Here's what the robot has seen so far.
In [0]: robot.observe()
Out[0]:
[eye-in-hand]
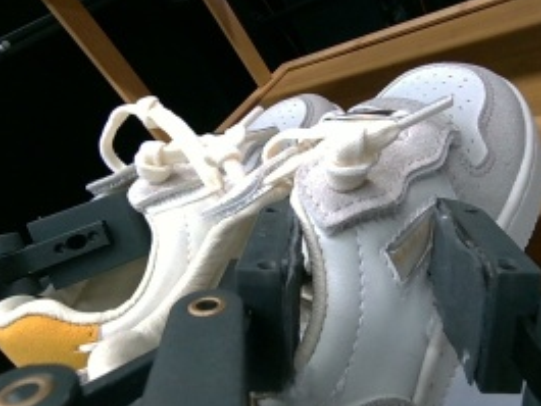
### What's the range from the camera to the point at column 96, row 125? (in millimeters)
About 1162 mm

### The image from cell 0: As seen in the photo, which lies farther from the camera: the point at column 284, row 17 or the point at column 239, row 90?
The point at column 239, row 90

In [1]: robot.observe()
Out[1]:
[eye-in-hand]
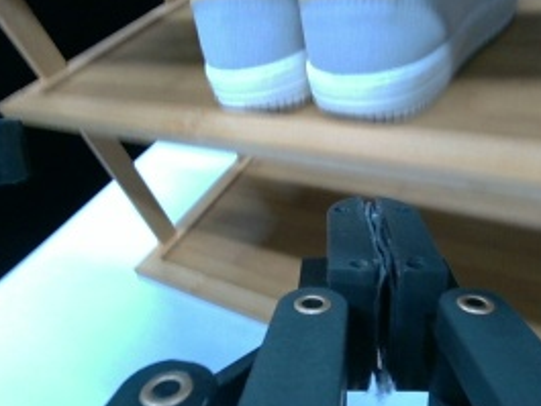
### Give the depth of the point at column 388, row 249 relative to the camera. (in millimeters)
About 83 mm

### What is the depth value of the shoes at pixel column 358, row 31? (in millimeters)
About 162 mm

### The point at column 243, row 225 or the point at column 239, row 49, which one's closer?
The point at column 239, row 49

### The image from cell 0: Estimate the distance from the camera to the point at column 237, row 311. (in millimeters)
About 68 mm

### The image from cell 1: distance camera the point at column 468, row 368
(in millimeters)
About 58 mm

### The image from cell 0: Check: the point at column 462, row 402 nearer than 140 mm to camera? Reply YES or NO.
NO

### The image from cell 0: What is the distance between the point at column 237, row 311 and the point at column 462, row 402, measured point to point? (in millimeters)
About 294 mm

